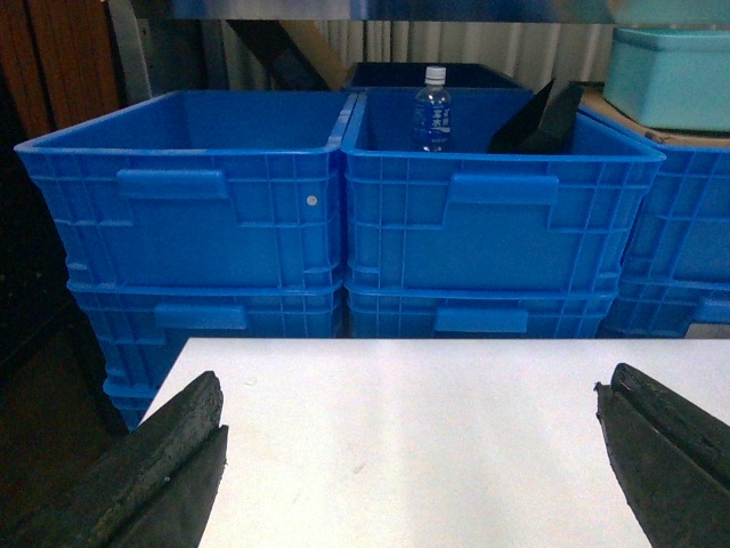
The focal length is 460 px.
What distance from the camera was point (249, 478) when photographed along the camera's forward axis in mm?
368

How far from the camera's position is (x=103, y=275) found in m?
0.508

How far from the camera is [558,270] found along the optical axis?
0.501 m

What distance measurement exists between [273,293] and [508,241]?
0.257 metres

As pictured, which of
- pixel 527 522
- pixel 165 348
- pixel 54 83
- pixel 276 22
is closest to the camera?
pixel 527 522

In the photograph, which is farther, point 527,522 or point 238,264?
point 238,264

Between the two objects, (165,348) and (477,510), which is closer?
(477,510)

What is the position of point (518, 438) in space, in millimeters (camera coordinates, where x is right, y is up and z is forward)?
(127, -139, 406)

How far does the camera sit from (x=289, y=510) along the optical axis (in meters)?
0.344

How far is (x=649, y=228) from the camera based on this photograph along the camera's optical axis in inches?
20.44

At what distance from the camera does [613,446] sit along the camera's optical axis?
0.099m

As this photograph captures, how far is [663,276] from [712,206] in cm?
9.2

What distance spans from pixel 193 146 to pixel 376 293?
0.521 meters

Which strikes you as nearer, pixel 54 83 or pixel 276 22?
pixel 54 83

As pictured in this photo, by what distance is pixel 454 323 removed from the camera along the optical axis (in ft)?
1.709

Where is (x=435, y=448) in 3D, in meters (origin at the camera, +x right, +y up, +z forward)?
(0.052, -0.143, 0.396)

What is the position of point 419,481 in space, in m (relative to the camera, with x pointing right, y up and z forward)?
(0.036, -0.159, 0.367)

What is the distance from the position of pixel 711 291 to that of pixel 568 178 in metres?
0.255

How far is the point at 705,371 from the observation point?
1.579ft

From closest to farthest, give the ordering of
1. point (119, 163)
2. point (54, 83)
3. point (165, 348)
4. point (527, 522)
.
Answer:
point (527, 522) → point (119, 163) → point (165, 348) → point (54, 83)

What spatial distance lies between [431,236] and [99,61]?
2.070ft

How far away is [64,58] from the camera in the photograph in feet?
2.415

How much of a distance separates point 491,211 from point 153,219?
341mm
